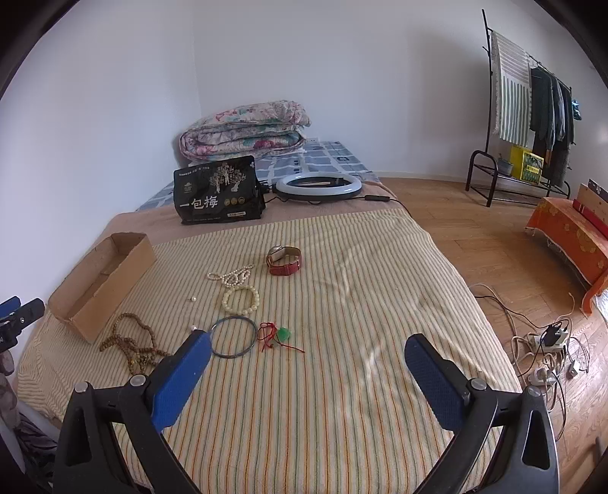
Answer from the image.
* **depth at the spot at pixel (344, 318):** 30 cm
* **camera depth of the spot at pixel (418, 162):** 168 cm
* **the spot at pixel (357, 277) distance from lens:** 36 cm
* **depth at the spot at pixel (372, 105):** 140 cm
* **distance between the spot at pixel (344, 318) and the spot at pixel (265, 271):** 16 cm
